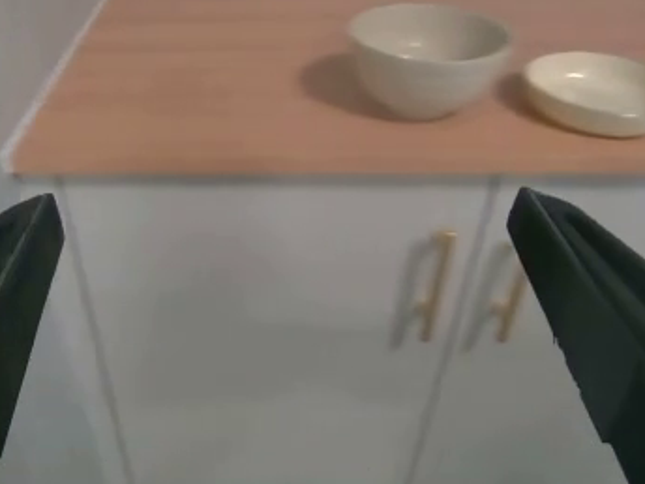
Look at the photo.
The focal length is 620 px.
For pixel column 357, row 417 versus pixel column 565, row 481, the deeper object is pixel column 565, row 481.
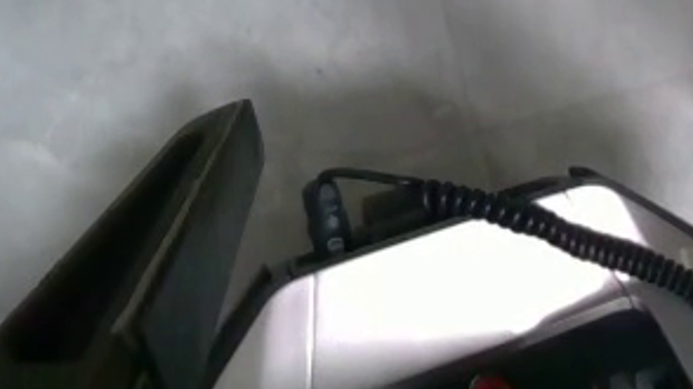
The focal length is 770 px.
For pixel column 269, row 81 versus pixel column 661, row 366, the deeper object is pixel column 269, row 81.
